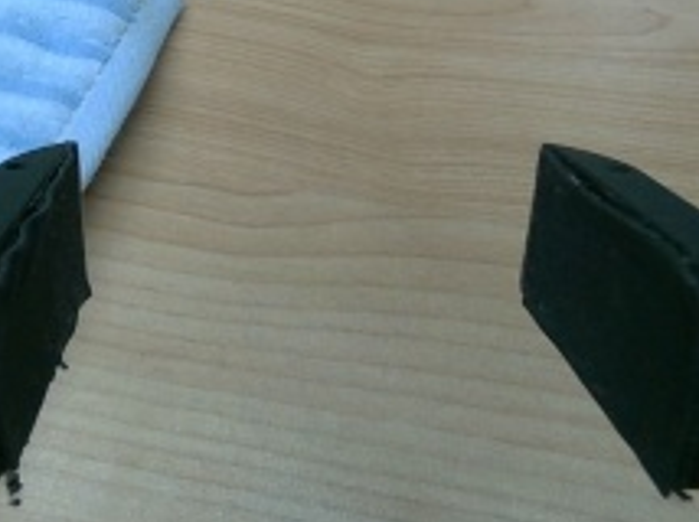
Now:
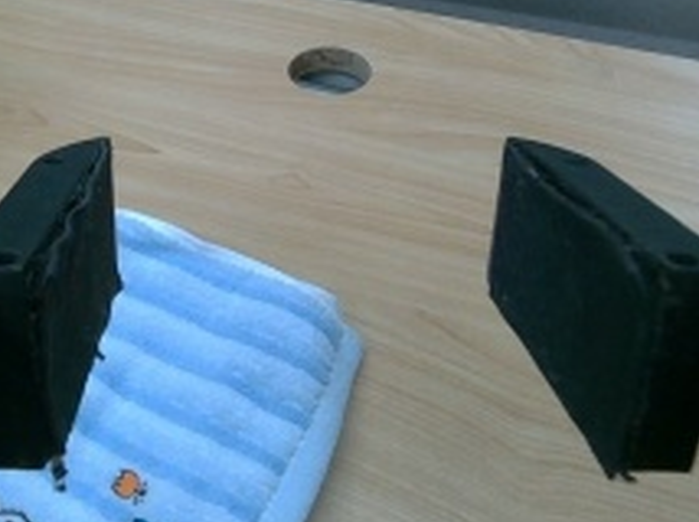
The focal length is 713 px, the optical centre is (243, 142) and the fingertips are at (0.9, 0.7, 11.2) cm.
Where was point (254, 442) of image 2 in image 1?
[42, 82]
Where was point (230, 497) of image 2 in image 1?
[8, 134]
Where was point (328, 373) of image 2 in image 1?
[133, 12]
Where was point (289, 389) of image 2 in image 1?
[84, 28]
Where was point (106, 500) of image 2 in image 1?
out of view
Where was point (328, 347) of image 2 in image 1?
out of view
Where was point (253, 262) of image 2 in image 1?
out of view
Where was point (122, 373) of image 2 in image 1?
out of view
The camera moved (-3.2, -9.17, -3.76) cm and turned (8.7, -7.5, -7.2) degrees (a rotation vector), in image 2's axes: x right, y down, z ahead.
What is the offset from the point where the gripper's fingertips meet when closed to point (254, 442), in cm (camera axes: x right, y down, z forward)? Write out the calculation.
Same point in image 1: (42, 82)
Lens distortion: small
Corrected for the turn = (42, 82) rotated by (-8.7, 7.5, 7.2) degrees = (142, 172)
Shift in y = 172 - 442 = -270 px
Pixels from centre = 172 - 142 = 30 px
Depth = (focal length * move down - pixels from centre * move ahead) / shift = (713 * (-9.17) - 30 * (-3.76)) / (-270) = (-6538.21 - (-112.8)) / (-270) = -6425.41 / (-270) = 23.8 cm
Right of the camera = (x - centre x) * depth / focal length = (254 - 243) * 23.8 / 713 = 0.4 cm
Down from the camera = (y - centre y) * depth / focal length = (442 - 142) * 23.8 / 713 = 10.0 cm
From the fingertips = (right, down, depth) - fingertips = (0.4, 10.0, 23.8) - (0.9, 0.7, 11.2) = (-0.5, 9.3, 12.6) cm
Between the fingers? no
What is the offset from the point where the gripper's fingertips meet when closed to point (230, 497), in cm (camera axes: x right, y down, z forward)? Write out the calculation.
Same point in image 1: (8, 134)
Lens distortion: small
Corrected for the turn = (8, 134) rotated by (-8.7, 7.5, 7.2) degrees = (102, 218)
Shift in y = 218 - 497 = -279 px
Pixels from centre = 218 - 142 = 76 px
Depth = (focal length * move down - pixels from centre * move ahead) / shift = (713 * (-9.17) - 76 * (-3.76)) / (-279) = (-6538.21 - (-285.76)) / (-279) = -6252.45 / (-279) = 22.4 cm
Right of the camera = (x - centre x) * depth / focal length = (230 - 243) * 22.4 / 713 = -0.4 cm
Down from the camera = (y - centre y) * depth / focal length = (497 - 142) * 22.4 / 713 = 11.2 cm
From the fingertips = (right, down, depth) - fingertips = (-0.4, 11.2, 22.4) - (0.9, 0.7, 11.2) = (-1.3, 10.5, 11.2) cm
Between the fingers? no
